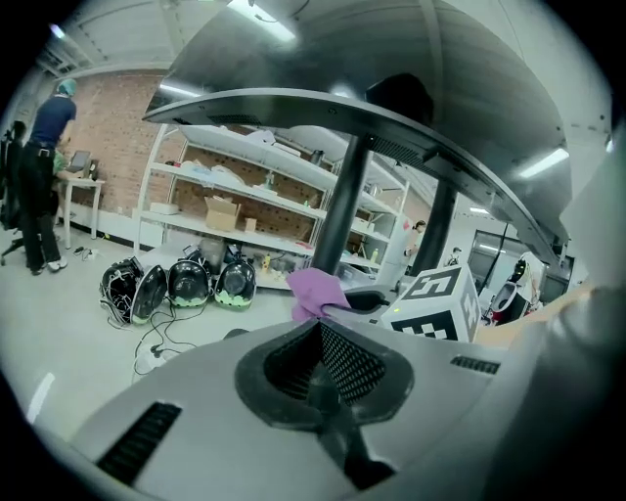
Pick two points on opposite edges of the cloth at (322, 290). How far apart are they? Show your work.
Real size ≈ 7.6 cm
Edges: (295, 297), (341, 286)
Size in pixels = √((341 - 295)² + (297 - 286)²) = 47 px
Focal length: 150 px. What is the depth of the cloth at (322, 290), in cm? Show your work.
Depth = focal length × real size / size in pixels = 150 × 7.6 / 47 = 24.3 cm
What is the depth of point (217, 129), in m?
0.92
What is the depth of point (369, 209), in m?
2.60
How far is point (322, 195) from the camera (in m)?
2.20
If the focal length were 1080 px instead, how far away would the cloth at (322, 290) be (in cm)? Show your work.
Depth = focal length × real size / size in pixels = 1080 × 7.6 / 47 = 174.6 cm
